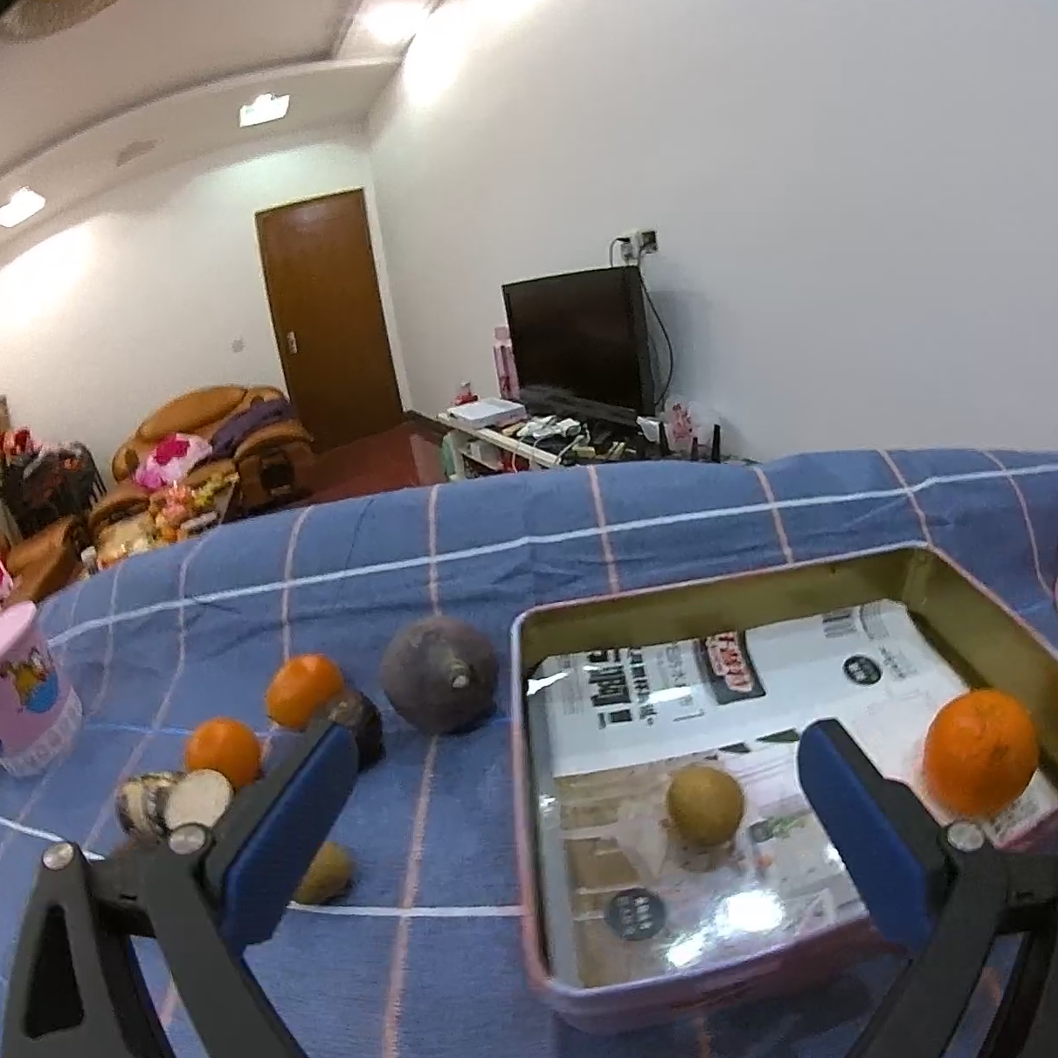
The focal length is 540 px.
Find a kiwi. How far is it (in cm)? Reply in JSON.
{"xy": [326, 873], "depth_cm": 14.6}
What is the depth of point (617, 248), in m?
1.45
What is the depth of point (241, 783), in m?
0.18
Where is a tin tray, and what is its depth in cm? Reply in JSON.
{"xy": [768, 971], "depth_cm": 9.0}
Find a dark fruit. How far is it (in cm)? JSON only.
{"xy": [439, 674], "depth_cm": 19.9}
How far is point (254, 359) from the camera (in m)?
3.30
